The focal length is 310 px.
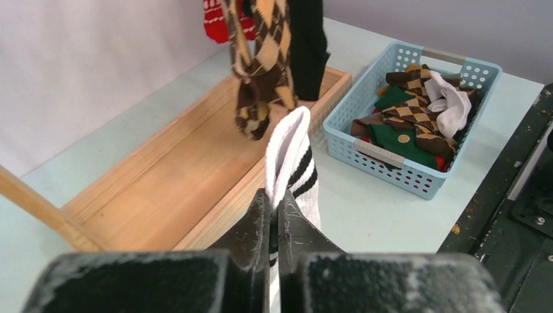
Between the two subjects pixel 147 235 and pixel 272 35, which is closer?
pixel 272 35

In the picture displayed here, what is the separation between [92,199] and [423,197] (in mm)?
566

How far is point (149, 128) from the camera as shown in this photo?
697mm

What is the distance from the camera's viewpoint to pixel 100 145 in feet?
2.234

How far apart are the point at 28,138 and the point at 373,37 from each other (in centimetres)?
83.0

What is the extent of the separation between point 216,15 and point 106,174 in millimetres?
378

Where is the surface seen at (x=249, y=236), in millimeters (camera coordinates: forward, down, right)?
(88, 23, -8)

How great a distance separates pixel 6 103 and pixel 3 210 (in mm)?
208

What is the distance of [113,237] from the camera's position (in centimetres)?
52.0

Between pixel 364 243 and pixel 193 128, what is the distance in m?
0.406

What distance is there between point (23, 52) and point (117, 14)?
184mm

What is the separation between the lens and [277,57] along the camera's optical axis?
1.277 feet

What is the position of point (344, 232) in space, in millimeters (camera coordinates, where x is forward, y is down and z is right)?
(478, 118, 106)

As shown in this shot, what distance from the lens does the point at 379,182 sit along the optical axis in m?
0.527

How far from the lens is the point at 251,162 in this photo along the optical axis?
1.931 ft

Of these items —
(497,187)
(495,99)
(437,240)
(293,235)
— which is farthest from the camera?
(495,99)

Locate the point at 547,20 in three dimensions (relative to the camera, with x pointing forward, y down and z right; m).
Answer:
(0.609, -0.272, 0.541)

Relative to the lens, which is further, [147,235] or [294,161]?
[147,235]

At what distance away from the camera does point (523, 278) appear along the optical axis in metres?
0.400

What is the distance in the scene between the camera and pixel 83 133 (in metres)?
0.700

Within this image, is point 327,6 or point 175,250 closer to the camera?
point 175,250

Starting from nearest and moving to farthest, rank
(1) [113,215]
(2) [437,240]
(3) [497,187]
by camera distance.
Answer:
(2) [437,240] → (3) [497,187] → (1) [113,215]

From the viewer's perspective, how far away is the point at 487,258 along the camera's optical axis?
0.422 metres
